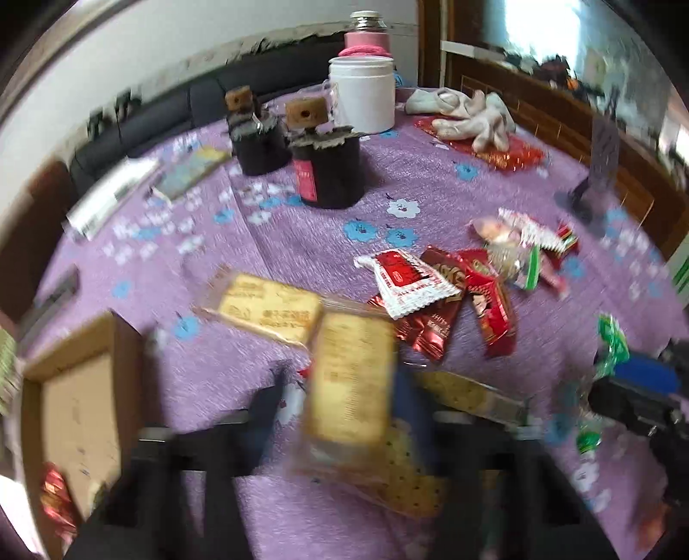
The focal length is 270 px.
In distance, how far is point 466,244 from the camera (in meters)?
0.188

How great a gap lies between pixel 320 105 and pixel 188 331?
0.194 meters

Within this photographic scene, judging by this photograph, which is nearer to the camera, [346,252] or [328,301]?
[328,301]

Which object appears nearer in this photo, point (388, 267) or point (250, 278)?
point (388, 267)

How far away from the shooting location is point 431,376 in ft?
0.408

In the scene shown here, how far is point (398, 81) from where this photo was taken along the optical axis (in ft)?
2.589

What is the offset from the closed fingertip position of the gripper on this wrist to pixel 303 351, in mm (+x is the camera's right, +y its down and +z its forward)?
(-22, -2, 23)

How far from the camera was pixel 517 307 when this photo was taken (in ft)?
0.511

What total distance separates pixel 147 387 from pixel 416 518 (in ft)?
0.617

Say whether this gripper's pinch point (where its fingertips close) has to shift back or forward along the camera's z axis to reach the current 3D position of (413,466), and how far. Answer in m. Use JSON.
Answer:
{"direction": "back", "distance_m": 0.031}

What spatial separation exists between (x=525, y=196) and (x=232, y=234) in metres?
0.279

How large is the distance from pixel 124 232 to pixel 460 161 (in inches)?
16.36

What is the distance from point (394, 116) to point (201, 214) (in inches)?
11.08

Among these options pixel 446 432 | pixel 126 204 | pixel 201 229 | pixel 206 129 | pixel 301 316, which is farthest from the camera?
pixel 206 129

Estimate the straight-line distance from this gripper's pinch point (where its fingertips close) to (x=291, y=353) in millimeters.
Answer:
37

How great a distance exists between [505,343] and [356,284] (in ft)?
0.334

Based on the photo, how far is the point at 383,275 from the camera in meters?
0.149

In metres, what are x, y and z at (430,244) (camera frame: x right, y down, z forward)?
(0.069, -0.040, 0.190)

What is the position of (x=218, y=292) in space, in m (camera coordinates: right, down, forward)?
(-0.085, -0.003, 0.171)

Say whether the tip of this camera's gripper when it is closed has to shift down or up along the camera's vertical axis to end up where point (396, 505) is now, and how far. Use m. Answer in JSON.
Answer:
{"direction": "down", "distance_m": 0.059}

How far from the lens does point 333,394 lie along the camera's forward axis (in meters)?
0.113

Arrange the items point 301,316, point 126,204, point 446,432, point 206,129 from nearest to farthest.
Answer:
point 446,432 < point 301,316 < point 126,204 < point 206,129

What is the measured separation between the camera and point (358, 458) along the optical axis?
0.097 m

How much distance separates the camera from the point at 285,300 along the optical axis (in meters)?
0.158

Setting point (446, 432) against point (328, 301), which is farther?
point (328, 301)

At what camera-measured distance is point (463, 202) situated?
0.700 feet

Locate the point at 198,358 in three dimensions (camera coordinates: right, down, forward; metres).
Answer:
(-0.094, 0.041, 0.154)
